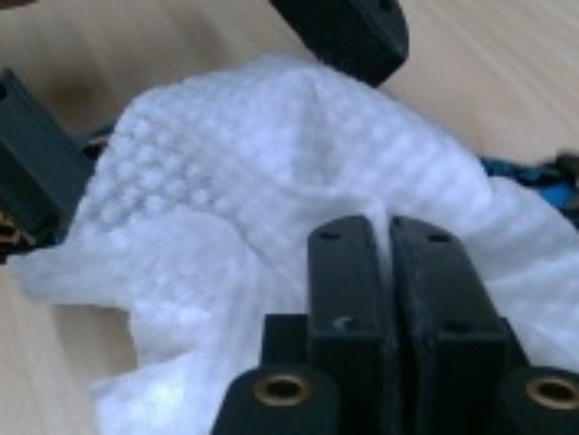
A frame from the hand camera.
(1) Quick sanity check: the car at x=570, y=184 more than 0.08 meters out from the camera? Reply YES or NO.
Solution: YES
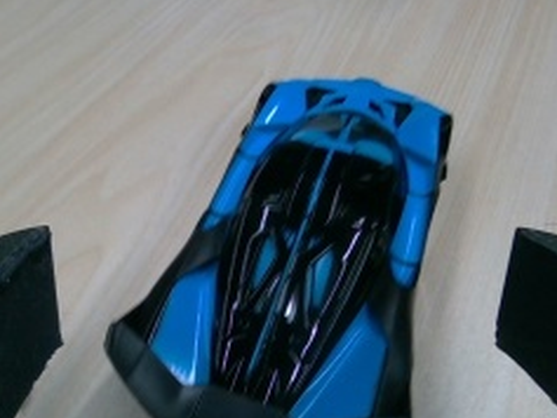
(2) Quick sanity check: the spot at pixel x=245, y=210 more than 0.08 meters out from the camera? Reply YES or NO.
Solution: YES
